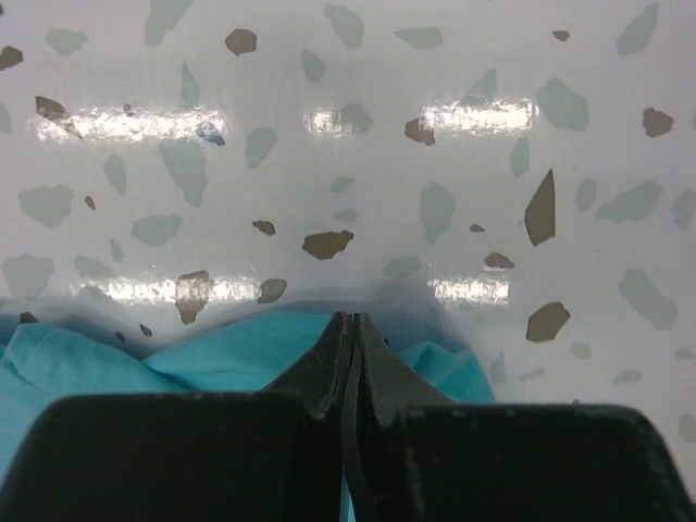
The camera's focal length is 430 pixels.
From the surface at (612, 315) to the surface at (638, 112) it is 3.0 inches.
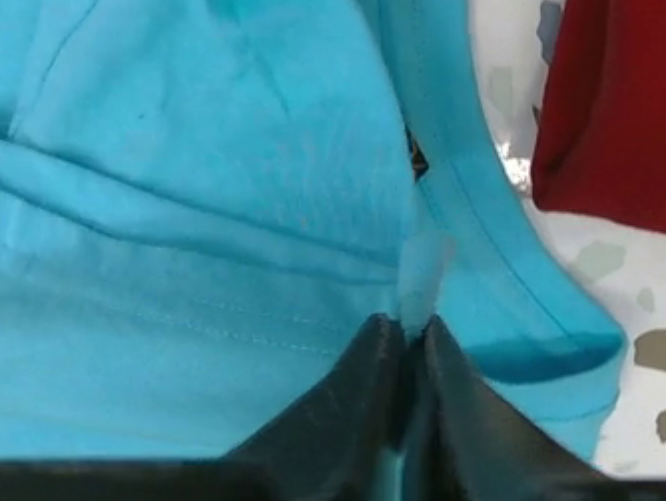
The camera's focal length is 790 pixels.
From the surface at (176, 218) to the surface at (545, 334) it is 4.3 inches.
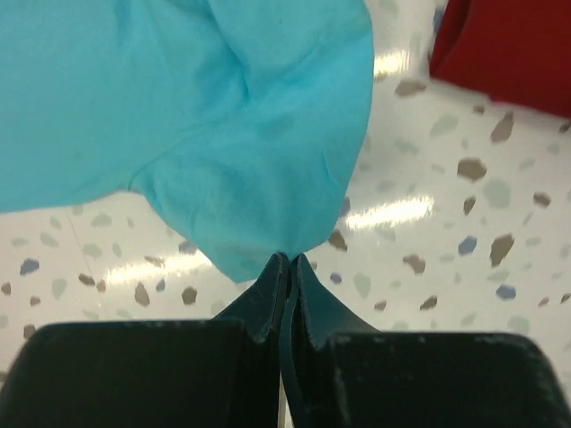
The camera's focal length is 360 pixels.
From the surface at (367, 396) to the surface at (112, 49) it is 10.9 inches.
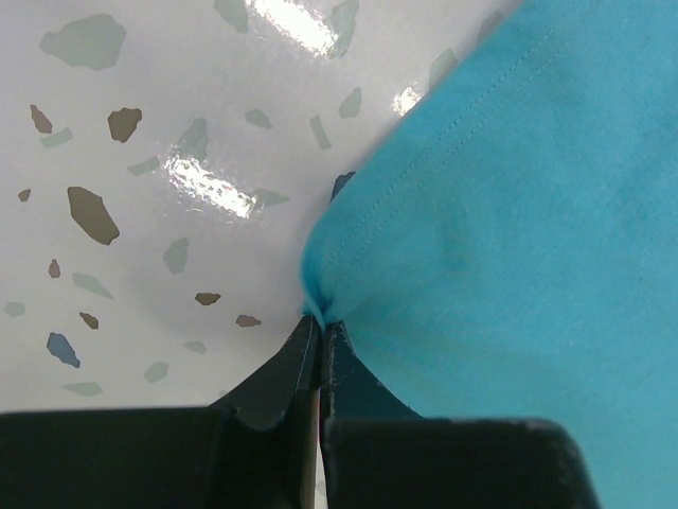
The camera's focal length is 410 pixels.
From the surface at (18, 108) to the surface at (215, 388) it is 4.5 inches.
